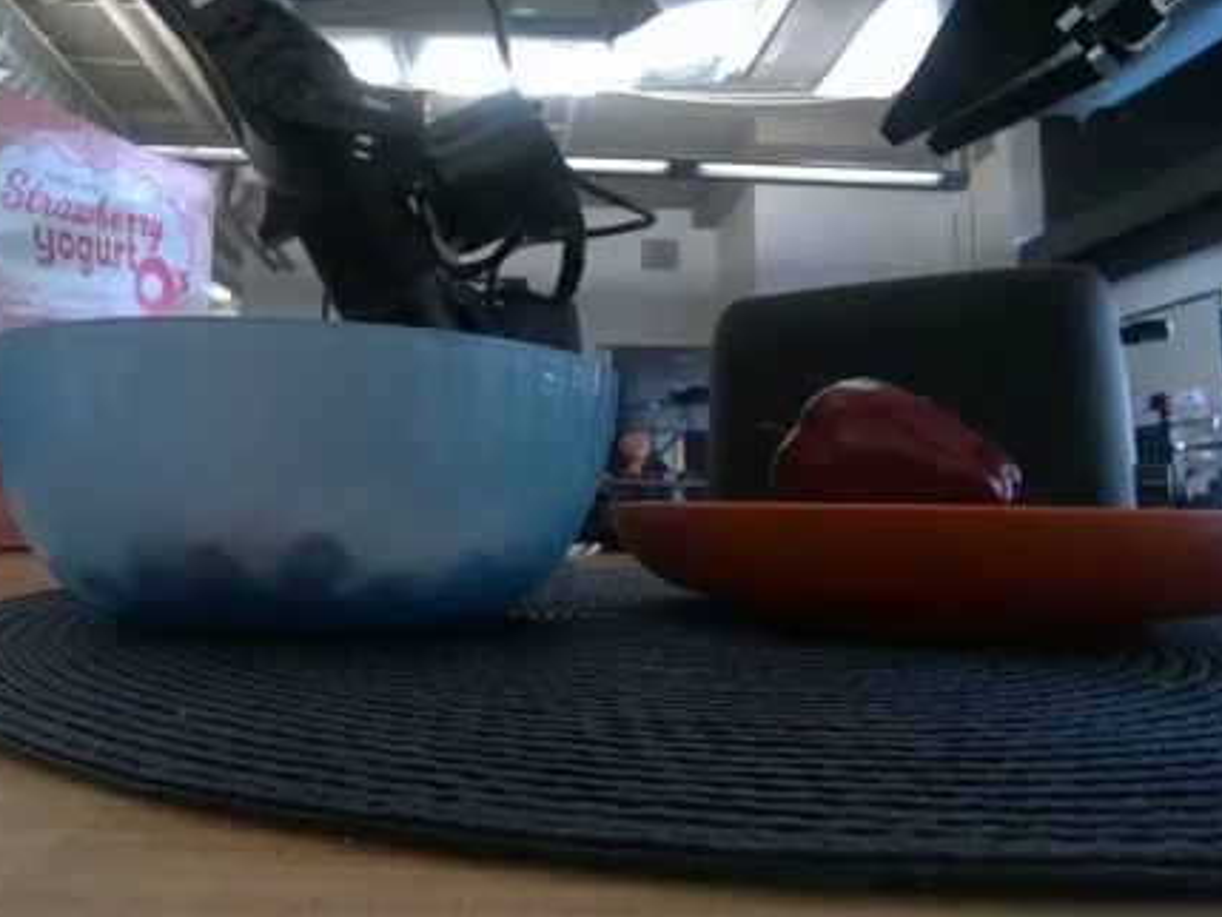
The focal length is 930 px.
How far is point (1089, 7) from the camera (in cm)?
30.4
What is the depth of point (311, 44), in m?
0.432
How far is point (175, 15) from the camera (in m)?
0.433
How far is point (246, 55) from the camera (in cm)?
42.5
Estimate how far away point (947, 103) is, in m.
0.370
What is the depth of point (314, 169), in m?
0.440
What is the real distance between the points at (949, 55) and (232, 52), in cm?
30.6
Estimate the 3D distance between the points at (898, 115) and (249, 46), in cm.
28.7
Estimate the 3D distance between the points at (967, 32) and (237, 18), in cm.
31.6
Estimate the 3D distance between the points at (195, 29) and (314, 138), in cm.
7.6
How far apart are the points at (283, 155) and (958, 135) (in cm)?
32.1
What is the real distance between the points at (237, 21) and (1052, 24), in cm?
33.9
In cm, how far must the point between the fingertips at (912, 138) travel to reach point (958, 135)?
4.1
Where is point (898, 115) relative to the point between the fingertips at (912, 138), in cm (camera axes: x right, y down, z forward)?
-2.3, 0.2, -3.9
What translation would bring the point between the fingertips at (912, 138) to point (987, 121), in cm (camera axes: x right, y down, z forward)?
4.2, -1.3, 1.6
